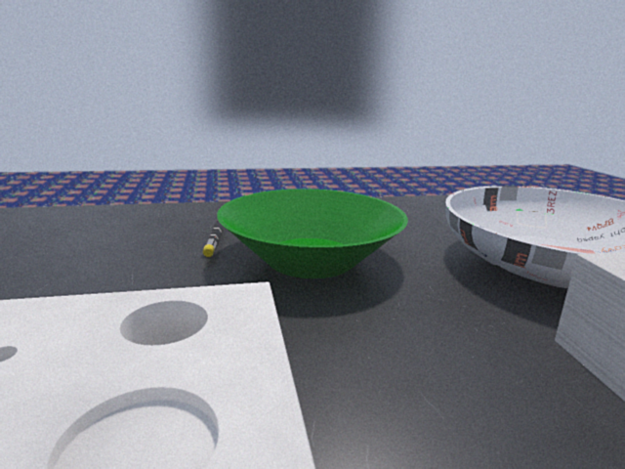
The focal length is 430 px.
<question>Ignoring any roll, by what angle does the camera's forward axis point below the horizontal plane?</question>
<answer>about 20°</answer>
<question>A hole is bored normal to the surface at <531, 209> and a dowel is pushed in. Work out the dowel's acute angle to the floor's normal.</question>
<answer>about 50°</answer>
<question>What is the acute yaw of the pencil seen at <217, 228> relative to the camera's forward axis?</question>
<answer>about 5°</answer>
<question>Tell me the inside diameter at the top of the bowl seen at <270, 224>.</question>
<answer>about 148 mm</answer>
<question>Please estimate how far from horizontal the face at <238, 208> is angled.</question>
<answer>about 47°</answer>
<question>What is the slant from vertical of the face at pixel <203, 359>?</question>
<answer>about 90°</answer>
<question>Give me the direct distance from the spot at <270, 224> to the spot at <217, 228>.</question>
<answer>about 55 mm</answer>
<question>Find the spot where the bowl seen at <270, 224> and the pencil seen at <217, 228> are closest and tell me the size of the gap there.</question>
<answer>about 30 mm</answer>
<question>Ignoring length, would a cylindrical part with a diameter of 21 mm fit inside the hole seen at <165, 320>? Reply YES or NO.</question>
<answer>YES</answer>
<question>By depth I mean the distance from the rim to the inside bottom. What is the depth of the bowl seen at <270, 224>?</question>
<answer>about 38 mm</answer>
